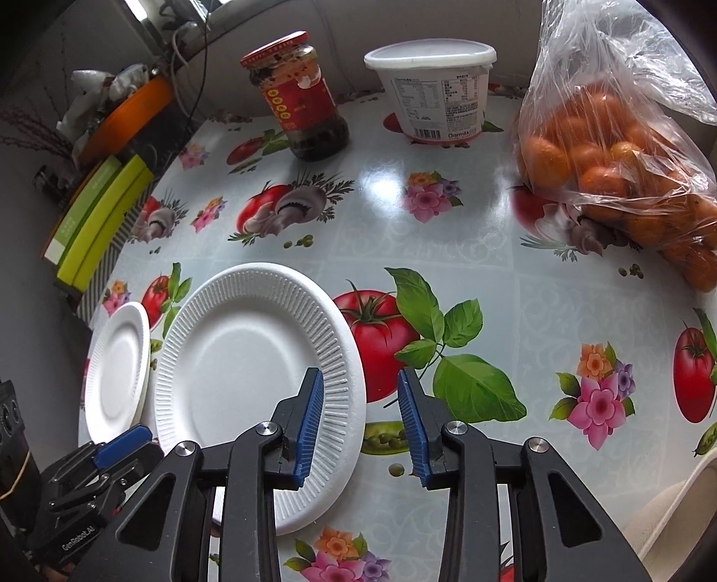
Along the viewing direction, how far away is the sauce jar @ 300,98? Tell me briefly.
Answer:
Close to 19.2 cm.
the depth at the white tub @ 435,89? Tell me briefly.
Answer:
Around 16.0 cm.
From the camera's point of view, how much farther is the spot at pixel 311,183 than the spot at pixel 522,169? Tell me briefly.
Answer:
7.9 cm, approximately.
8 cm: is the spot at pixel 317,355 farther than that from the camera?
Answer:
yes
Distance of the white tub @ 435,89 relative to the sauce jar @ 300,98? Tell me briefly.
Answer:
Roughly 11.7 cm.
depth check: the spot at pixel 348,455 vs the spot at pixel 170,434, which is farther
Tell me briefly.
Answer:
The spot at pixel 170,434, I'd say.
